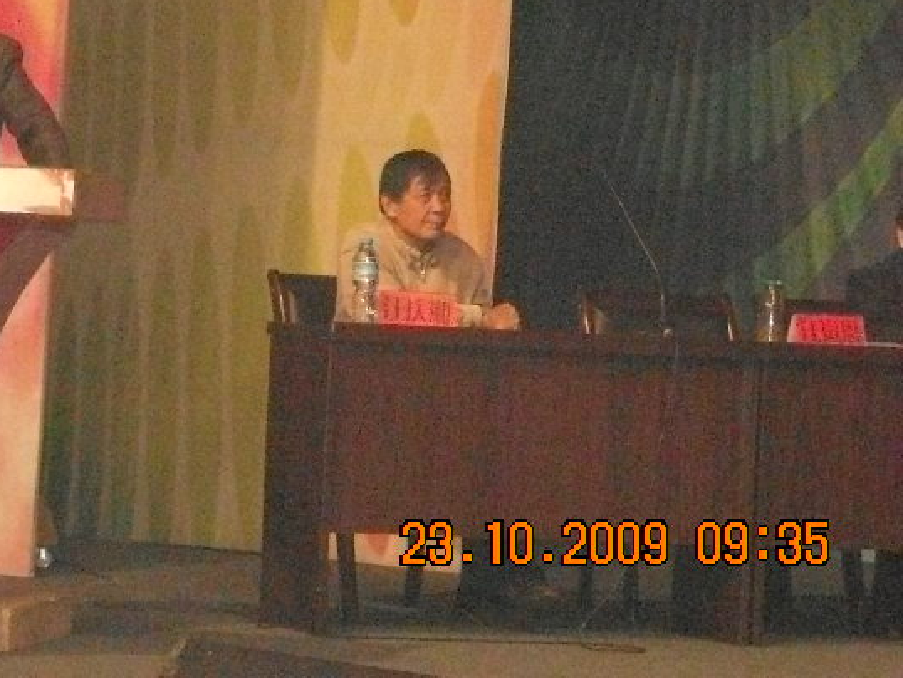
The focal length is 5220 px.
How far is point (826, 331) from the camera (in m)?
13.679
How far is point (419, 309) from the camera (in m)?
13.235
